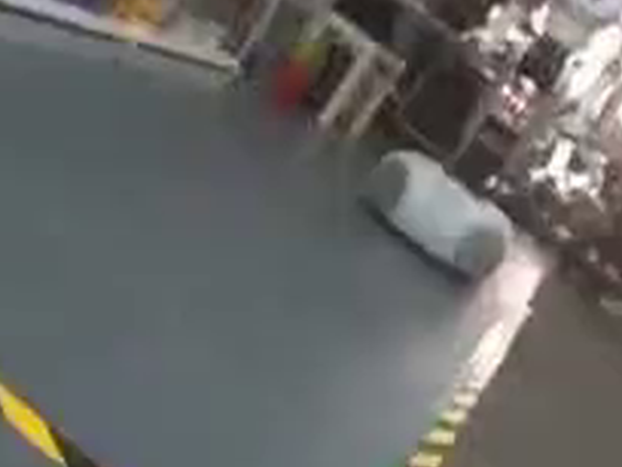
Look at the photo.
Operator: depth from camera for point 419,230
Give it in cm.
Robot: 379.8 cm
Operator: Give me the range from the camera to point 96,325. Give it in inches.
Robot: 63.0 in
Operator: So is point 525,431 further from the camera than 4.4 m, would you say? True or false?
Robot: false
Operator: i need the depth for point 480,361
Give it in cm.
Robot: 306.0 cm
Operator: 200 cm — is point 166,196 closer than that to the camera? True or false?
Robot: false
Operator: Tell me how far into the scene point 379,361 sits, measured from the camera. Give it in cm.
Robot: 238.6 cm
